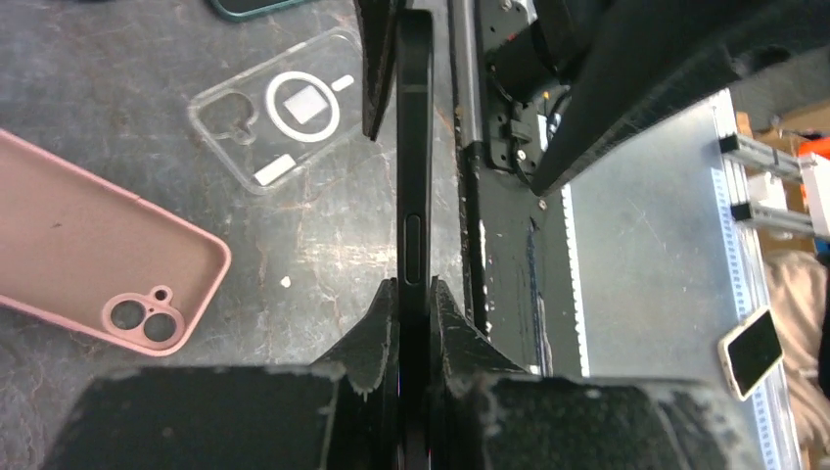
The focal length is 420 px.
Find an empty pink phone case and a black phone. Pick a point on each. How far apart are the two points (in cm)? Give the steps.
Empty pink phone case: pixel (99, 255), depth ≈ 23.5 cm
Black phone: pixel (412, 147), depth ≈ 9.0 cm
Gap in the image plane ≈ 18.1 cm
Depth gap = 23.5 - 9.0 = 14.5 cm
Total distance = √(gap in the image plane² + depth gap²) = √(18.1² + 14.5²) = 23.2 cm
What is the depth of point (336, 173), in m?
0.322
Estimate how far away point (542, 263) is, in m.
0.415
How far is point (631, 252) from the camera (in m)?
0.498
